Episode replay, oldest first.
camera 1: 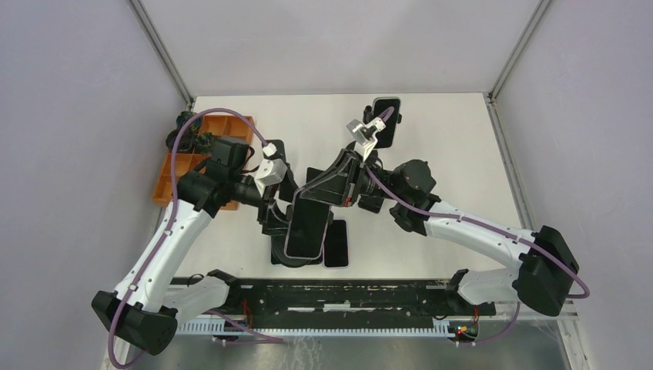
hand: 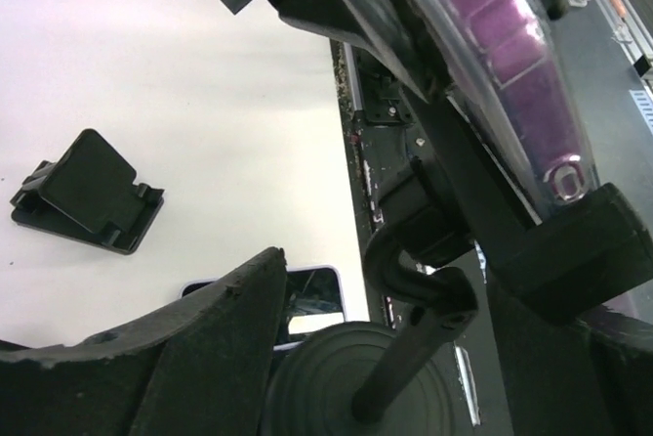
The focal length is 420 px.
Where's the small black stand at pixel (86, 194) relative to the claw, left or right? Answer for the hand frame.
The small black stand at pixel (86, 194)? left.
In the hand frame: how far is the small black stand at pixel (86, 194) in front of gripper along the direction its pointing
Looks like 14.9 centimetres.
